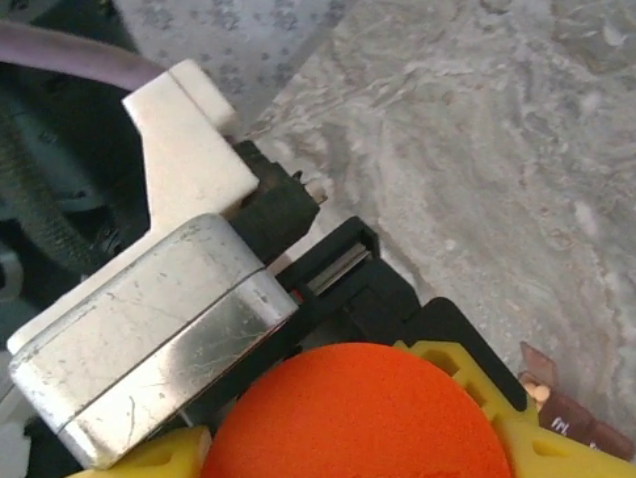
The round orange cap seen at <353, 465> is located 0.7 inches from the end effector's fingertips.
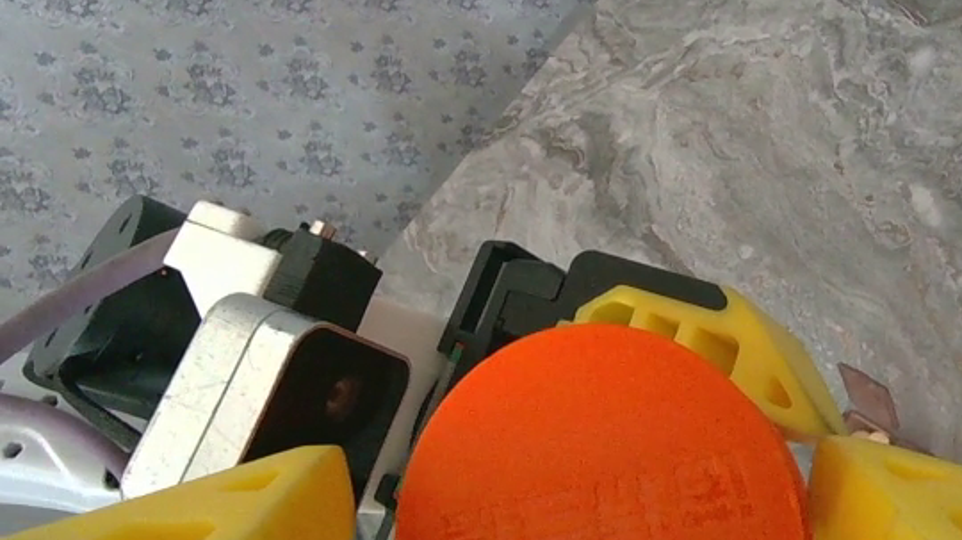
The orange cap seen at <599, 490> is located 0.5 inches from the end effector's fingertips.
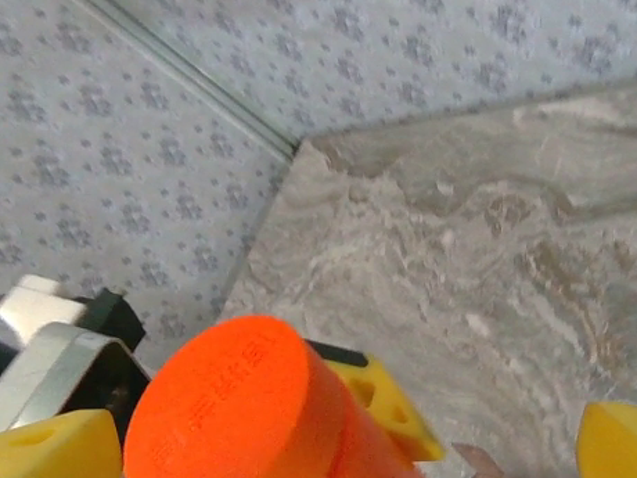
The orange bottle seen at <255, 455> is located 0.9 inches from the end effector's fingertips.
